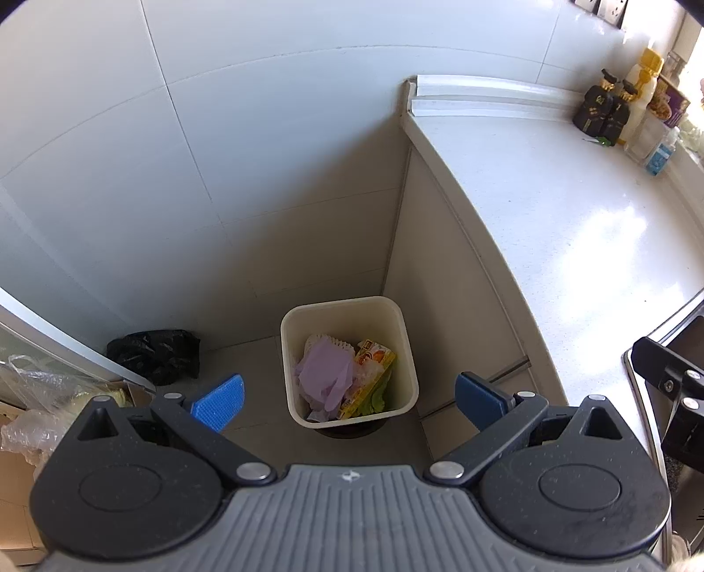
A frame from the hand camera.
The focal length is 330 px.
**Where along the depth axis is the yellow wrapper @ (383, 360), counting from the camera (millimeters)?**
559mm

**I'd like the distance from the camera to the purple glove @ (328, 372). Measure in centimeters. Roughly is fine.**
55cm

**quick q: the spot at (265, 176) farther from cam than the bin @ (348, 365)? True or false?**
false

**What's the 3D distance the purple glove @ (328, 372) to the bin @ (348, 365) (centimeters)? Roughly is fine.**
4cm

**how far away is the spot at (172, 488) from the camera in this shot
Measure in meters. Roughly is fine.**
0.05m

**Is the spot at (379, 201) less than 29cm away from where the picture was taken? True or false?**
false

